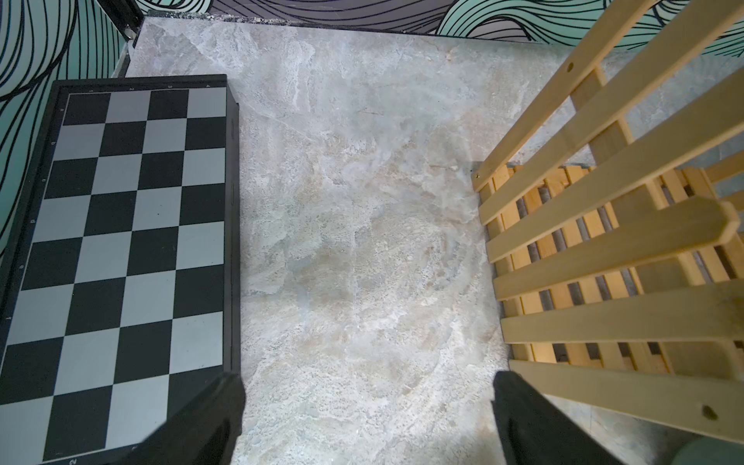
Query: Tell me the sideways distance I'd have to cover to line up with the chessboard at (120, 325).
Result: Left: 18.0 centimetres
Query: The chessboard: still ahead of the fingertips after they advance 20 centimetres in the direction they face? Answer yes or no.
Result: No
